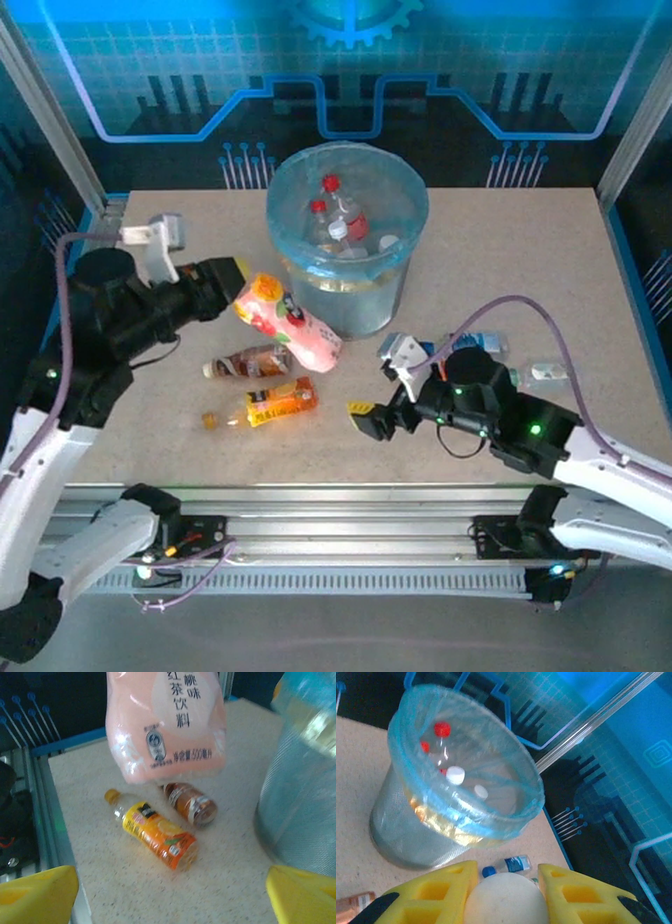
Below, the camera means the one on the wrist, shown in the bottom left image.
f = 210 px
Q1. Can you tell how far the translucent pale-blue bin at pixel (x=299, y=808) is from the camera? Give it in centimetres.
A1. Approx. 24 cm.

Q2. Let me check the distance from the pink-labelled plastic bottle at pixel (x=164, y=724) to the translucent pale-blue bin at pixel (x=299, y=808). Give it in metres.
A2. Approx. 0.22 m.

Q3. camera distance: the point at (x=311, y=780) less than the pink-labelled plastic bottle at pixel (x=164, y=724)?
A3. No.

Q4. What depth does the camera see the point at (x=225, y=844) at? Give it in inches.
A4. Approx. 14 in.

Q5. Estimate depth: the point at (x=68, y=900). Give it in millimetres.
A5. Approx. 85 mm.

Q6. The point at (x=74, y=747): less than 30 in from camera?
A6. Yes.

